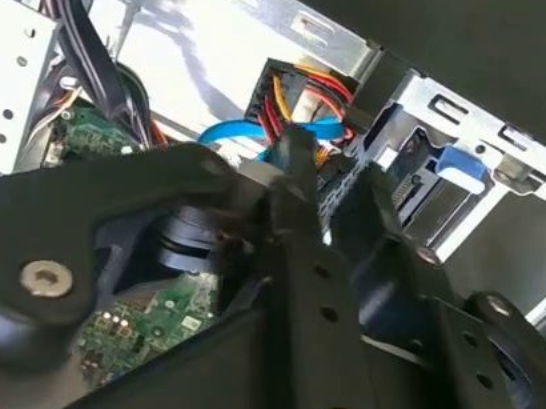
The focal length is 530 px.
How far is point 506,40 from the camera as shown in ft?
0.456

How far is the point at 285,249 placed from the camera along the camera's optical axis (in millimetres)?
95

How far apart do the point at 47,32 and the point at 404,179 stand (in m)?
0.127

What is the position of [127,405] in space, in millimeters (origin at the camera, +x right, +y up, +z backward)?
(-18, -24, -65)

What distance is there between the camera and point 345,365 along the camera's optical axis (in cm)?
7.5

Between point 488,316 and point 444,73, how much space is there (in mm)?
69

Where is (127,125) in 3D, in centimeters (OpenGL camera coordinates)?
(-7.4, 4.0, -27.3)

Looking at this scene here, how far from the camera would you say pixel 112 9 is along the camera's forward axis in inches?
10.09

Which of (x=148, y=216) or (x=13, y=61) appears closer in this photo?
(x=148, y=216)

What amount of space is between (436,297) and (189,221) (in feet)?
0.178

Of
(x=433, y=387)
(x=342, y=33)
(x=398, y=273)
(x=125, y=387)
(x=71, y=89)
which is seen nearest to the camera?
(x=125, y=387)

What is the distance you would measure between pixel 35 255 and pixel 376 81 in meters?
0.110

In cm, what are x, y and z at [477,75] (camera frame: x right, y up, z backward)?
(5.7, 3.6, -14.5)

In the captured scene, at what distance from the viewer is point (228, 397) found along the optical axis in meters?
0.072

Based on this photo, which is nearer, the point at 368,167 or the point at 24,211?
the point at 24,211

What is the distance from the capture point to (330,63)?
15.2 cm

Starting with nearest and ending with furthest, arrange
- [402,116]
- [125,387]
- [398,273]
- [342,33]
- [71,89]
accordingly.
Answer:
[125,387] < [398,273] < [342,33] < [402,116] < [71,89]

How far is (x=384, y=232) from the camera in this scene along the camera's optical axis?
0.128 metres

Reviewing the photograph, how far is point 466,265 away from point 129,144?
8.60 inches

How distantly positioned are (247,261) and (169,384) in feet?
0.153

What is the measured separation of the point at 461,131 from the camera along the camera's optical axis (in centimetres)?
15.9

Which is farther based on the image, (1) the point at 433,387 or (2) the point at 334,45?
(2) the point at 334,45

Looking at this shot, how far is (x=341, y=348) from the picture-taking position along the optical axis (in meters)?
0.078
